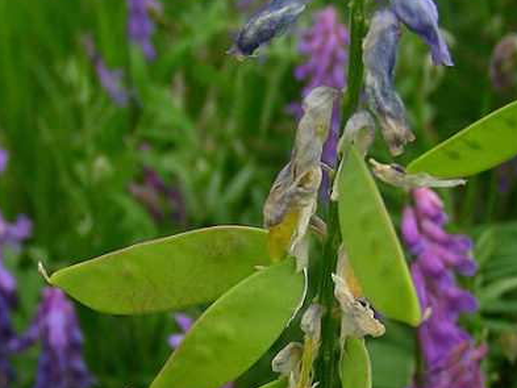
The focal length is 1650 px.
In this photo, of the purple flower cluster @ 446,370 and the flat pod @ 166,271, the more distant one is the purple flower cluster.
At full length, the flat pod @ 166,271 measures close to 24 mm.
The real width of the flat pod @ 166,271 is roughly 8 mm.
